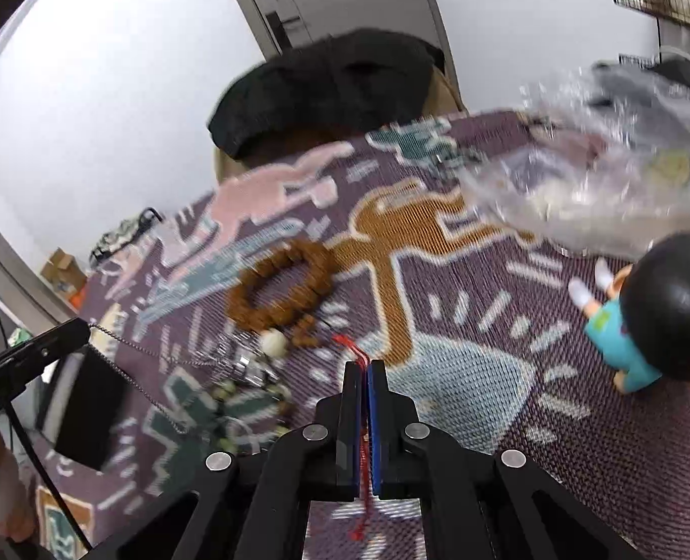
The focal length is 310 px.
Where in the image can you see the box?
[86,409]

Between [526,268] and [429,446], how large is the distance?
0.536 feet

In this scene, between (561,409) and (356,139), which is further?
(356,139)

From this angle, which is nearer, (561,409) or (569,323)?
(561,409)

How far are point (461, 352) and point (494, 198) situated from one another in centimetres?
10.5

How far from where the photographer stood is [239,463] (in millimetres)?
67

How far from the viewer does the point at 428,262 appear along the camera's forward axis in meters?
0.220

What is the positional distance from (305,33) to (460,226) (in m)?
1.477

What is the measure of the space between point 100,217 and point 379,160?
2.160 metres

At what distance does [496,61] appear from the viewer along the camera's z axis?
87.9cm

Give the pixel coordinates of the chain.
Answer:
(141, 349)

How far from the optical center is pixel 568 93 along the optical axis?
17.8 centimetres

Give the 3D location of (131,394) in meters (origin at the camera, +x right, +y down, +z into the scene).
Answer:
(-0.216, 0.111, 0.242)

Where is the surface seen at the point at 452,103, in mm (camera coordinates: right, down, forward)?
(199, -339, 499)

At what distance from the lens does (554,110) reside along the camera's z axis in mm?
182

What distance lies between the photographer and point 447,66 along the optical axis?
50.31 inches

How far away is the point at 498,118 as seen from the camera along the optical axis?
1.036ft

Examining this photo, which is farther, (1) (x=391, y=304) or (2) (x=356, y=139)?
(2) (x=356, y=139)

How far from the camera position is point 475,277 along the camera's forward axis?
197 millimetres

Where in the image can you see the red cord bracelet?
(356,348)
